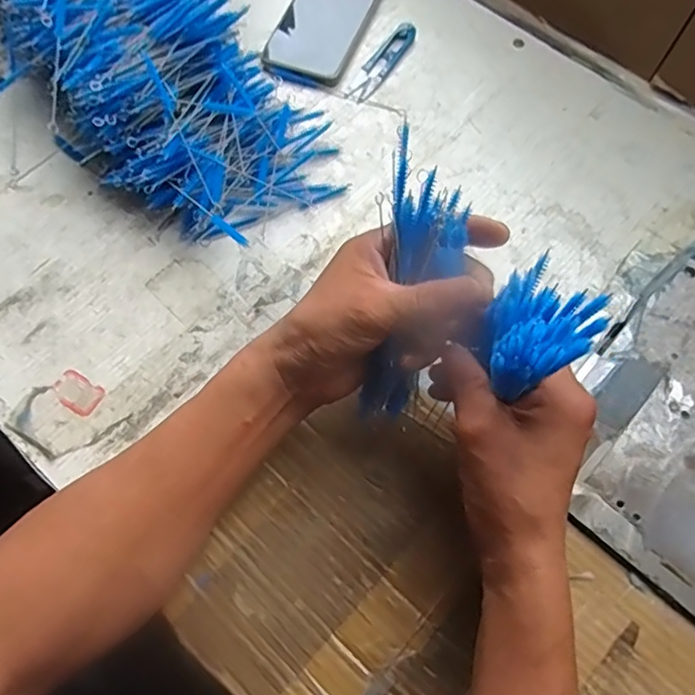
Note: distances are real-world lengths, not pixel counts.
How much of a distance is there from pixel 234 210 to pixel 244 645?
1.024ft

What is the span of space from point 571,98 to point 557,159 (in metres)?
0.07

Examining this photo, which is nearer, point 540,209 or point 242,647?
point 242,647

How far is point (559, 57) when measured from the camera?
0.56 m

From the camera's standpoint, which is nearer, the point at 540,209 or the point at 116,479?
the point at 116,479

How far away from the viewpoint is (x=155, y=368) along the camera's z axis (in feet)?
1.40

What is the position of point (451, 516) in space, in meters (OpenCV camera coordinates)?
(0.067, 0.108, 0.375)

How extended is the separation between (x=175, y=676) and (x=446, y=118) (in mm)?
533

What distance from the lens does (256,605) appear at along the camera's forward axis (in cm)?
36.0

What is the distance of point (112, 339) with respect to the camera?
1.427 feet

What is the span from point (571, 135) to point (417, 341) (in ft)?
1.02

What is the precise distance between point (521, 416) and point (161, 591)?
234 mm

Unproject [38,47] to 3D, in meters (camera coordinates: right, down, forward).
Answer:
(-0.257, -0.250, 0.485)

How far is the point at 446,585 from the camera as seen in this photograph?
0.36 meters

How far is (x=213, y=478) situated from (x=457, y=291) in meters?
0.18

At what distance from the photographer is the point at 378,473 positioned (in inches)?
15.22

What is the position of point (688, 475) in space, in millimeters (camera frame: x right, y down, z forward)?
(225, 85, 386)

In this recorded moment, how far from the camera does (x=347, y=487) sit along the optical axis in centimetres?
38.6

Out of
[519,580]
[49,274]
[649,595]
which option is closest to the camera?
[519,580]

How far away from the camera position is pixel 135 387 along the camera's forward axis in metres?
0.42

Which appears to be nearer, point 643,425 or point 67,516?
point 67,516

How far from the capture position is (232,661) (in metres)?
0.35

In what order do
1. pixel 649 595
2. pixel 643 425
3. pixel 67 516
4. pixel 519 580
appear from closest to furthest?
pixel 519 580
pixel 67 516
pixel 649 595
pixel 643 425
